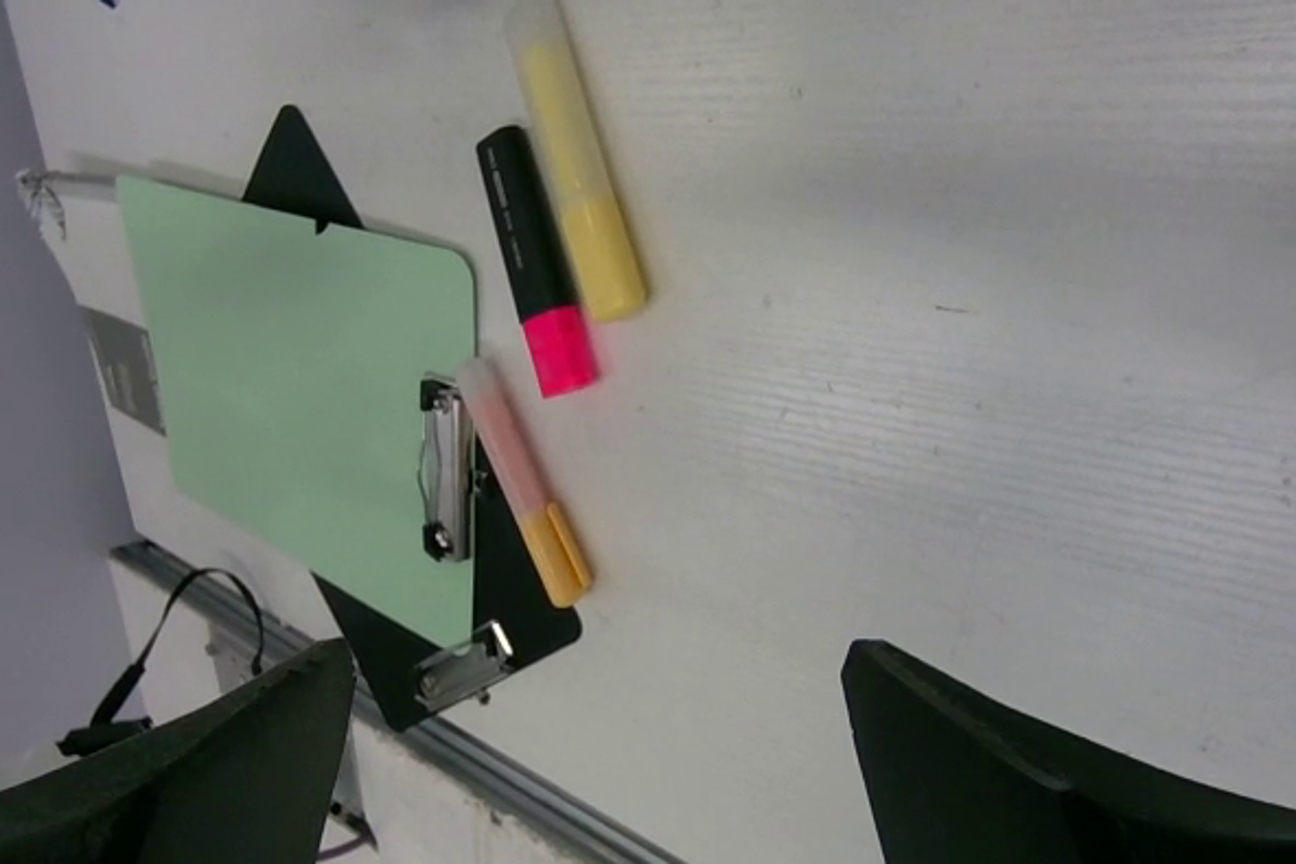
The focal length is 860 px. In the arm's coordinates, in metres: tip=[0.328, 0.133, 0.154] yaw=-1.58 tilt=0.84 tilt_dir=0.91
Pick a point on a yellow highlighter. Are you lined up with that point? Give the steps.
Yellow highlighter: at (579, 180)
Where the gripper would land if lowered straight down: (953, 456)
Error right in the picture ≈ -0.139 m
Error up in the picture ≈ 0.081 m
Picture right, in the arm's axes = (cos(yaw), sin(yaw)) = (cos(-1.58), sin(-1.58)) = (-0.009, -1.000)
Picture up, in the arm's axes = (-sin(yaw), cos(yaw)) = (1.000, -0.009)
Move = error right × picture right + error up × picture up = -0.139 × (-0.009, -1.000) + 0.081 × (1.000, -0.009) = (0.082, 0.138) m
Goal = tip + move = (0.328, 0.133) + (0.082, 0.138) = (0.410, 0.271) m
Distance to move = √(0.082² + 0.138²) = 0.161 m
Lined up (within 0.02 m)? 0.161 ≥ 0.02, so no
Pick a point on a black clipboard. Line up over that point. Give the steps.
Black clipboard: at (292, 180)
Where the gripper would land if lowered straight down: (953, 456)
Error right in the picture ≈ -0.354 m
Error up in the picture ≈ 0.085 m
Picture right, in the arm's axes = (cos(yaw), sin(yaw)) = (cos(-1.58), sin(-1.58)) = (-0.009, -1.000)
Picture up, in the arm's axes = (-sin(yaw), cos(yaw)) = (1.000, -0.009)
Move = error right × picture right + error up × picture up = -0.354 × (-0.009, -1.000) + 0.085 × (1.000, -0.009) = (0.088, 0.353) m
Goal = tip + move = (0.328, 0.133) + (0.088, 0.353) = (0.416, 0.486) m
Distance to move = √(0.088² + 0.353²) = 0.364 m
Lined up already (within 0.02 m)? 0.364 ≥ 0.02, so no
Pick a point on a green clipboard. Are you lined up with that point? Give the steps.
Green clipboard: at (301, 333)
Where the gripper would land if lowered straight down: (953, 456)
Error right in the picture ≈ -0.355 m
Error up in the picture ≈ 0.007 m
Picture right, in the arm's axes = (cos(yaw), sin(yaw)) = (cos(-1.58), sin(-1.58)) = (-0.009, -1.000)
Picture up, in the arm's axes = (-sin(yaw), cos(yaw)) = (1.000, -0.009)
Move = error right × picture right + error up × picture up = -0.355 × (-0.009, -1.000) + 0.007 × (1.000, -0.009) = (0.010, 0.355) m
Goal = tip + move = (0.328, 0.133) + (0.010, 0.355) = (0.338, 0.488) m
Distance to move = √(0.010² + 0.355²) = 0.355 m
Lined up (within 0.02 m)? 0.355 ≥ 0.02, so no
